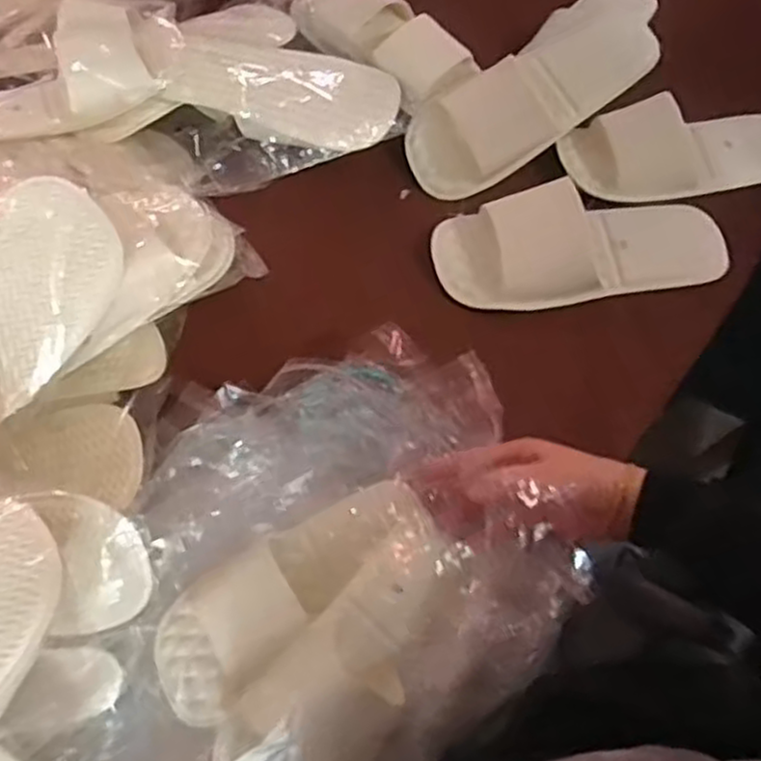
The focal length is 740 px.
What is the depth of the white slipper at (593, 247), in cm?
69.9
